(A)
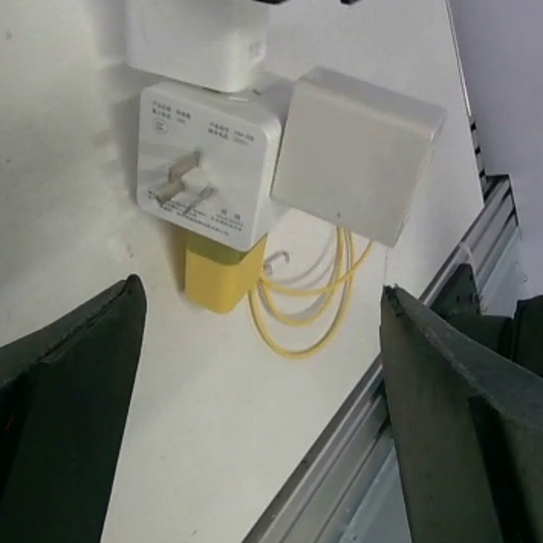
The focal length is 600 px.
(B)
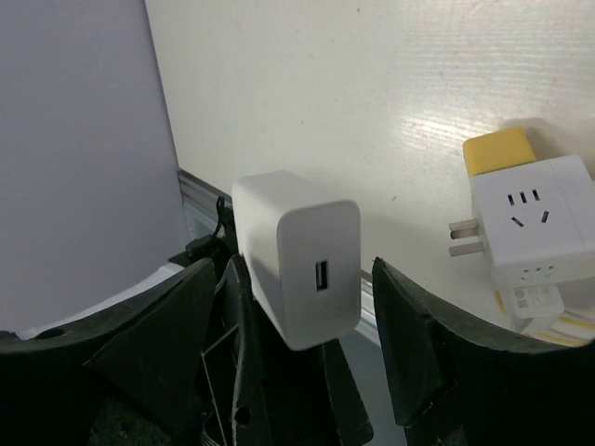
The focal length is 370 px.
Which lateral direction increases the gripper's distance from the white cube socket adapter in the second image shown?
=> Left
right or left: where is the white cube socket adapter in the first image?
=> Right
